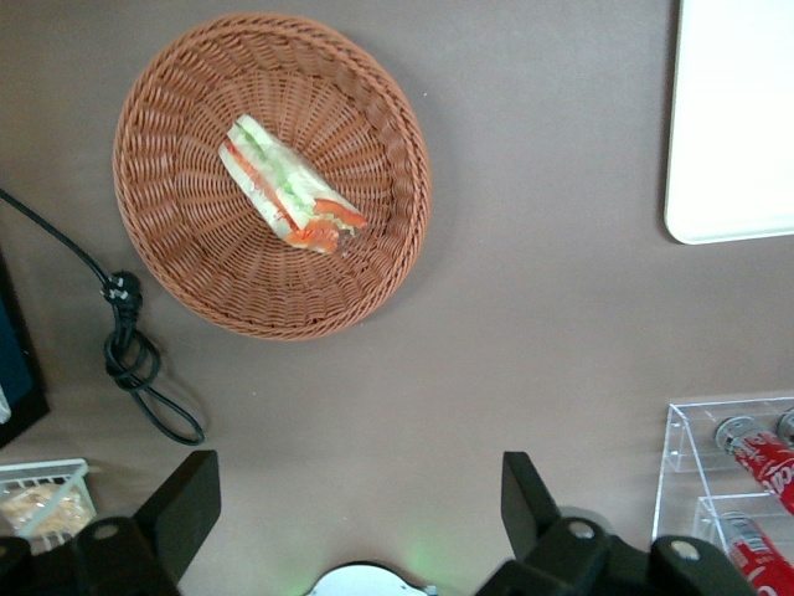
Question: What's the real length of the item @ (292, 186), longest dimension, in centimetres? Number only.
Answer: 13.9

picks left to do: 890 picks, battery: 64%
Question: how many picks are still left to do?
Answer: 890 picks

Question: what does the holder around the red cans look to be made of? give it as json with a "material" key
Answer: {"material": "clear plastic"}

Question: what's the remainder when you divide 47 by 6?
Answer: 5

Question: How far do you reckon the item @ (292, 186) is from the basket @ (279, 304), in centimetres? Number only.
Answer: 16.0

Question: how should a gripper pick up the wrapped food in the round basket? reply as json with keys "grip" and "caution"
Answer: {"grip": "close gently across the narrow middle", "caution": "don't squeeze hard, it's soft and could get crushed"}

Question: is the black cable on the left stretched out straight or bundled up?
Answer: partly bundled into a knotted loop

